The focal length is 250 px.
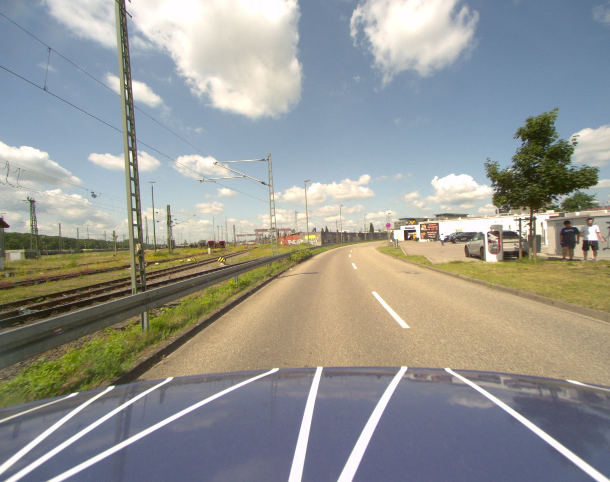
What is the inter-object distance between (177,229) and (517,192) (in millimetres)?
48452

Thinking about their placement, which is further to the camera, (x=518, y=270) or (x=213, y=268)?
(x=213, y=268)

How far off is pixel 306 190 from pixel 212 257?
1647 centimetres

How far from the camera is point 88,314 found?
7941mm

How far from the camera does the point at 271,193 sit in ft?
54.6

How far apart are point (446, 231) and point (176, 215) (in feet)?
179

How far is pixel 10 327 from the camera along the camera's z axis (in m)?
6.72

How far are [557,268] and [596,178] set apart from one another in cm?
317

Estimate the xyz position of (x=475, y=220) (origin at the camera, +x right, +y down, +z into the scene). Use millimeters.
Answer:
(35903, -4223, 50089)

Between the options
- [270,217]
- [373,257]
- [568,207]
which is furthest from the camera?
[568,207]

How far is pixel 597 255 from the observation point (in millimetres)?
8381

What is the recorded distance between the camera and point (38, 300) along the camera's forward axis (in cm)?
1111

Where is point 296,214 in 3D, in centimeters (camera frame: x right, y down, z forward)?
(-143, -511, 4933)

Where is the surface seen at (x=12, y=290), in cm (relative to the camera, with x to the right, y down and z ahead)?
(-1529, 259, 1411)

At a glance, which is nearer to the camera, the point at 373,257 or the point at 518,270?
the point at 518,270

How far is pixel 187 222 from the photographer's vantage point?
4527 centimetres

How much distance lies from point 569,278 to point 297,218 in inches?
1708

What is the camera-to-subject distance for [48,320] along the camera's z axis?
7474mm

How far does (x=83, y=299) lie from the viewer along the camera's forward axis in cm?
994

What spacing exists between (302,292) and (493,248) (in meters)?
10.3

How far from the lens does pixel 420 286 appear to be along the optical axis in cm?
816

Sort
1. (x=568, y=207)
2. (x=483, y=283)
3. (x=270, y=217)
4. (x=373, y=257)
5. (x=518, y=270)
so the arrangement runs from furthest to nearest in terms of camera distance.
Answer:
(x=568, y=207), (x=373, y=257), (x=270, y=217), (x=518, y=270), (x=483, y=283)

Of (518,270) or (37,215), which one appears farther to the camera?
(37,215)
